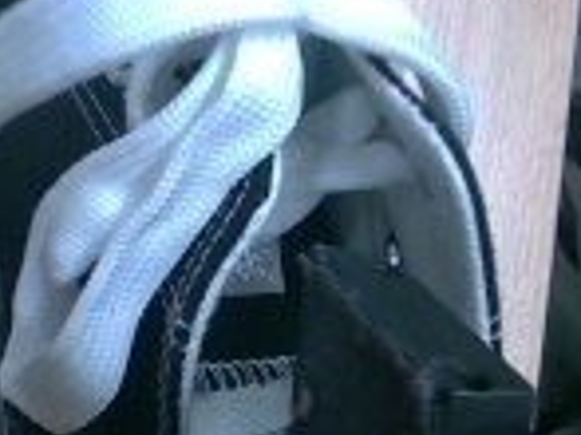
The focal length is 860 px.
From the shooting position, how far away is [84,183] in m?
0.107

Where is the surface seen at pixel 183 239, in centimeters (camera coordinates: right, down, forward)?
(-1.3, 0.3, 10.7)

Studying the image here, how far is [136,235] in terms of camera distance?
0.106 meters

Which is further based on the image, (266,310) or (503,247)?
(503,247)

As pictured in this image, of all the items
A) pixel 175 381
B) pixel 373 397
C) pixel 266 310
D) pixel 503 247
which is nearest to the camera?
pixel 373 397

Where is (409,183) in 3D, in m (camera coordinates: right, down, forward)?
(0.014, -0.004, 0.114)

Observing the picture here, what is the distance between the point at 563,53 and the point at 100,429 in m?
0.153

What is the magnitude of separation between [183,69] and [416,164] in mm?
33

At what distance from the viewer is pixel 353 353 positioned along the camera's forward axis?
92 millimetres

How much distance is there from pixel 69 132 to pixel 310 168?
0.042m

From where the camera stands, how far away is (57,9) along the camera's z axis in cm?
9.8

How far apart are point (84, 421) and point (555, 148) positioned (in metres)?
0.140

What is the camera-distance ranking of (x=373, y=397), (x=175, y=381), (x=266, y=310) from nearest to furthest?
(x=373, y=397), (x=175, y=381), (x=266, y=310)

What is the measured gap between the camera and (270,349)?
0.152 meters

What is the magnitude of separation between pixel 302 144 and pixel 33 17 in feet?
0.134

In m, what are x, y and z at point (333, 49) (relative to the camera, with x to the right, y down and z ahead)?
(0.005, -0.021, 0.117)

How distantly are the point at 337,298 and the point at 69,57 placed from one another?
41 millimetres

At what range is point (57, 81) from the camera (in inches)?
3.94

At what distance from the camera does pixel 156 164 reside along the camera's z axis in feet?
0.345

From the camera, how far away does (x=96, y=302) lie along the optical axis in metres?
0.108

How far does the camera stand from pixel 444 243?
111mm

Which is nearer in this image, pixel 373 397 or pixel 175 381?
pixel 373 397
